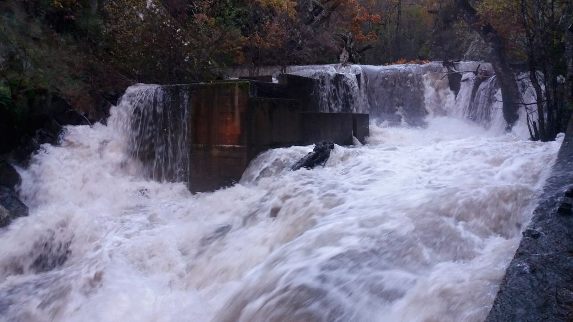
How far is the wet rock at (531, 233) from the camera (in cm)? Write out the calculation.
Opposite edges: (523, 232), (541, 236)
Real size ≈ 13.9 cm
Size in the image = √((541 - 523)² + (236 - 232)²) = 18 px
Focal length ≈ 470 px
Distance = focal length × real size / size in the image = 470 × 13.9 / 18 = 362.9 cm
